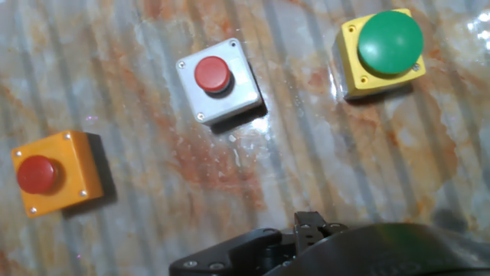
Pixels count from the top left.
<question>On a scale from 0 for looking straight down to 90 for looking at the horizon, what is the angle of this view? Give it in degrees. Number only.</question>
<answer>7</answer>
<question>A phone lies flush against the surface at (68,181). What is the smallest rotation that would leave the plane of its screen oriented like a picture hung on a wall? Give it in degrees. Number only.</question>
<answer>84</answer>
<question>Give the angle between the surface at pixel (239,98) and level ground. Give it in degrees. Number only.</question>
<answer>3</answer>
